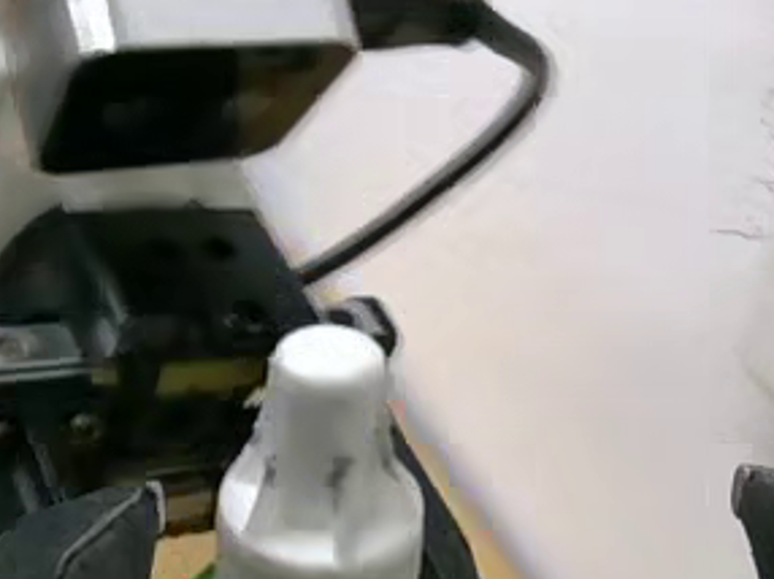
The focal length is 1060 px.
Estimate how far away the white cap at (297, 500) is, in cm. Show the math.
Real span ≈ 2.6 cm
Edge pixels: (220, 500), (420, 500)
Span in the image = 420 − 220 = 200 px
Depth = focal length × real span / span in the image = 1060 × 2.6 / 200 = 13.8 cm
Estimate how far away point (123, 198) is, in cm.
18.5
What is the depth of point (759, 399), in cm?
33.5
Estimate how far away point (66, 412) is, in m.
0.17
